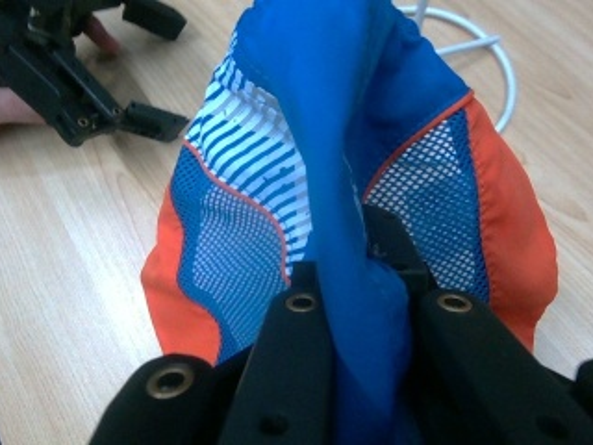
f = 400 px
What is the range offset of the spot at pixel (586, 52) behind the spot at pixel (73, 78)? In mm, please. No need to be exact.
48 mm
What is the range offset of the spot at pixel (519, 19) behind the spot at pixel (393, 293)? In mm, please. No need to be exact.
229 mm
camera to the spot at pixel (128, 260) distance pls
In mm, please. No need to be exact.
259 mm
